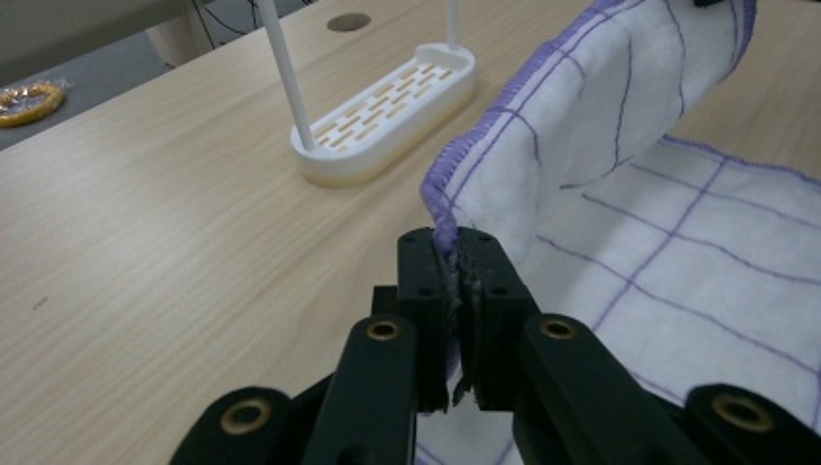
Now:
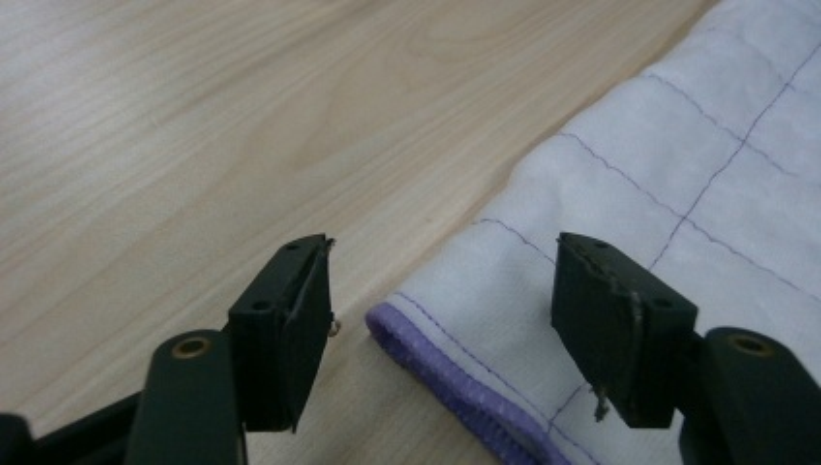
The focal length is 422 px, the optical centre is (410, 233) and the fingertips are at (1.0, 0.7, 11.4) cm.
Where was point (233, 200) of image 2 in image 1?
[293, 366]
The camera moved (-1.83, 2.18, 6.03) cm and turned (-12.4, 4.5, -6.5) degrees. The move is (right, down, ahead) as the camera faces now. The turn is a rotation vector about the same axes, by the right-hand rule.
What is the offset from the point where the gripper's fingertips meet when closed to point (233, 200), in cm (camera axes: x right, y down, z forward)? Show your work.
Same point in image 1: (293, 366)
Lens distortion: small
Without the rotation = (293, 366) rotated by (12.4, -4.5, 6.5) degrees = (253, 257)
Parallax in y = 257 - 200 = 57 px
Pixels from centre = 257 - 233 = 24 px
Depth = (focal length · move down - pixels from centre · move ahead) / parallax = (422 · 2.18 - 24 · 6.03) / 57 = (919.96 - 144.72) / 57 = 775.24 / 57 = 13.6 cm
Right of the camera = (x - centre x) · depth / focal length = (233 - 410) · 13.6 / 422 = -5.7 cm
Down from the camera = (y - centre y) · depth / focal length = (200 - 233) · 13.6 / 422 = -1.1 cm
Offset = (right, down, depth) - fingertips = (-5.7, -1.1, 13.6) - (1.0, 0.7, 11.4) = (-6.7, -1.8, 2.2) cm
Between the fingers? no
